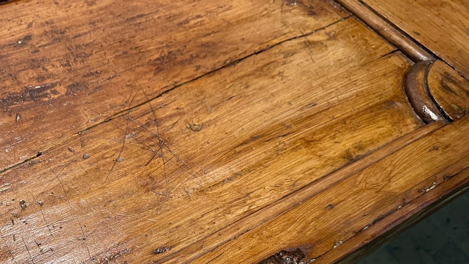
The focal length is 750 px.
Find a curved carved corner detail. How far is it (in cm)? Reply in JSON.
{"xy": [422, 93], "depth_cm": 73.8}
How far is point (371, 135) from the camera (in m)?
0.715
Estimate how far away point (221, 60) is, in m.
0.759
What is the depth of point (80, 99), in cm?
71.0
